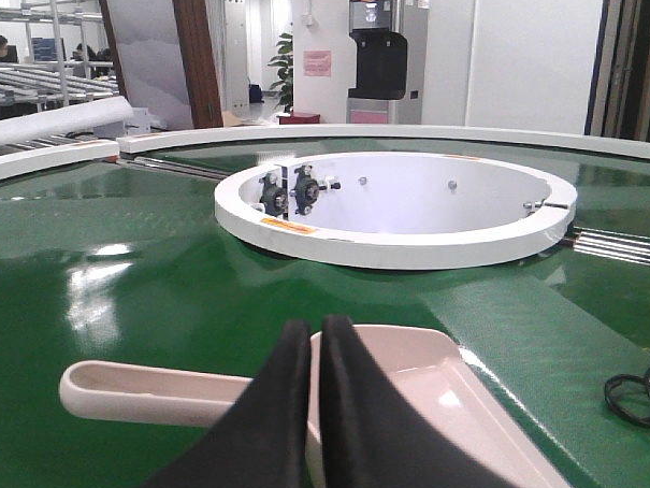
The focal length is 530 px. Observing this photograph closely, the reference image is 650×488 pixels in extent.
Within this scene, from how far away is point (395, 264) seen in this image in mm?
630

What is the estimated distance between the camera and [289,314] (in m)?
0.536

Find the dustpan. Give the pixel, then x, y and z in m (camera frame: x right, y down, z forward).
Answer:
(447, 389), at (0.093, 0.111, 0.415)

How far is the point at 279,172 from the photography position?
1.030m

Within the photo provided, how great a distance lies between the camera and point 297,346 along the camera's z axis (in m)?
0.103

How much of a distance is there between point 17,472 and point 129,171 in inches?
36.16

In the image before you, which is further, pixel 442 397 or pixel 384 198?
pixel 384 198

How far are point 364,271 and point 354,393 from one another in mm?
554

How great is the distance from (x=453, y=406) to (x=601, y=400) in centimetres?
11.6

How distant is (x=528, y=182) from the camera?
3.225ft

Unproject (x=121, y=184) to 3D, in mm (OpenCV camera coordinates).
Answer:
(-407, -120, 1053)

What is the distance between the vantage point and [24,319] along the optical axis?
518mm

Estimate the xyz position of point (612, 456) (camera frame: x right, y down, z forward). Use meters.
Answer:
(0.187, 0.138, 0.358)

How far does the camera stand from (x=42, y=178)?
1.082 metres

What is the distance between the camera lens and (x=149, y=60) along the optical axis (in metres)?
1.969

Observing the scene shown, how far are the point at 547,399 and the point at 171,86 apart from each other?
1849 millimetres

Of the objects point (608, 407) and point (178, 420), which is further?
point (608, 407)

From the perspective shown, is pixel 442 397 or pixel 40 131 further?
pixel 40 131
